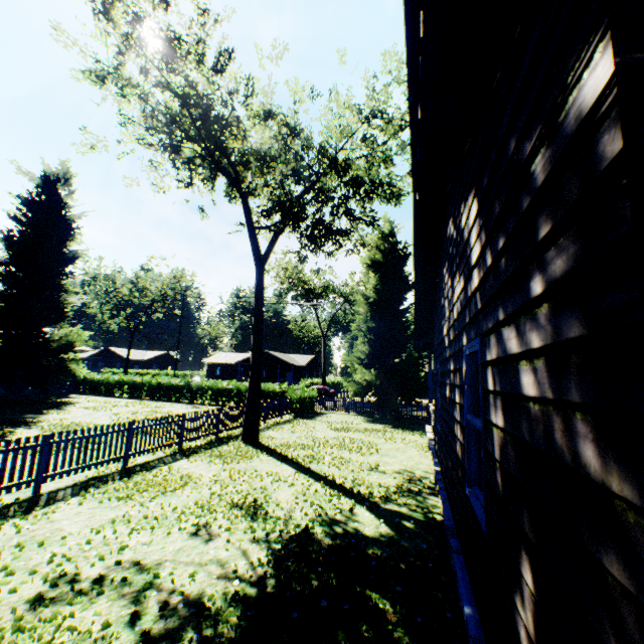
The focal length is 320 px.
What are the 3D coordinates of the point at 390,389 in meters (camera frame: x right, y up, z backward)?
(5.32, -5.24, -24.84)

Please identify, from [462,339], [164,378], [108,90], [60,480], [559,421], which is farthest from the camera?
[164,378]

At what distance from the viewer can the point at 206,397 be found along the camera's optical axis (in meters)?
29.3

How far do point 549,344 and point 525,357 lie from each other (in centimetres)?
32

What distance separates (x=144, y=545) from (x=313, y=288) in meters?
42.9

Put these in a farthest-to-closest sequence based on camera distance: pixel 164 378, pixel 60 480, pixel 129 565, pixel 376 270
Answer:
pixel 164 378
pixel 376 270
pixel 60 480
pixel 129 565

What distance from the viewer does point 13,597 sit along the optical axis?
171 inches

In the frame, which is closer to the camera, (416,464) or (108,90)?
(416,464)

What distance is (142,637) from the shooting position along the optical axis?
12.5 ft

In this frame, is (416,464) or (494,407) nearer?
(494,407)

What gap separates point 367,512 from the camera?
24.4 feet

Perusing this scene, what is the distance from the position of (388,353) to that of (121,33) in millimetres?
24022

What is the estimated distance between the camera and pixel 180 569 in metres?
5.12

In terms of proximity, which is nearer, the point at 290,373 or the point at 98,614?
the point at 98,614

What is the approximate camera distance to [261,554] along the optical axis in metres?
5.62

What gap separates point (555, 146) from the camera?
51.6 inches

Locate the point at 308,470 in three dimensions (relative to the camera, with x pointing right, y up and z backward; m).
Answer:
(-0.45, -4.91, -10.65)

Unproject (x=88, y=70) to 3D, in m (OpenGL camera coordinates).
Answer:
(-11.89, 12.76, -16.36)

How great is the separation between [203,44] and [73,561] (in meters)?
17.5

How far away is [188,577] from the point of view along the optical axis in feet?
16.1

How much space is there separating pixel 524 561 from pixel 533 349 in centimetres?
113

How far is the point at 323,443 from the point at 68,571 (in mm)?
10733

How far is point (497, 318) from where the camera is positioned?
88.2 inches
